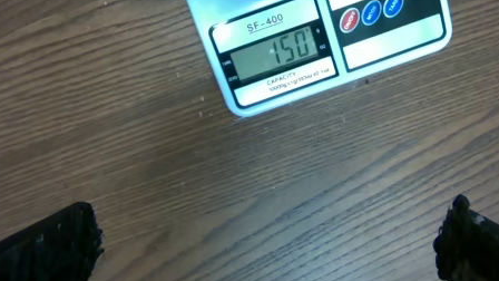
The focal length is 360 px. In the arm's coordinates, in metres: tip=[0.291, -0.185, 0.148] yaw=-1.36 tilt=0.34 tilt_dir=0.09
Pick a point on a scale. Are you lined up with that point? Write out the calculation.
Scale: at (315, 15)
Spot straight below the gripper: (265, 117)
Offset right in the picture ≈ 0.030 m
Offset up in the picture ≈ 0.067 m
Picture right, in the arm's axes = (cos(yaw), sin(yaw)) = (cos(-1.36), sin(-1.36)) = (0.209, -0.978)
Picture up, in the arm's axes = (-sin(yaw), cos(yaw)) = (0.978, 0.209)
Move = offset right · picture right + offset up · picture up = 0.030 · (0.209, -0.978) + 0.067 · (0.978, 0.209) = (0.072, -0.015) m
New position = tip + move = (0.291, -0.185) + (0.072, -0.015) = (0.363, -0.200) m
Length of the move = √(0.072² + (-0.015)²) = 0.074 m
Lined up (within 0.02 m)? 0.074 ≥ 0.02, so no
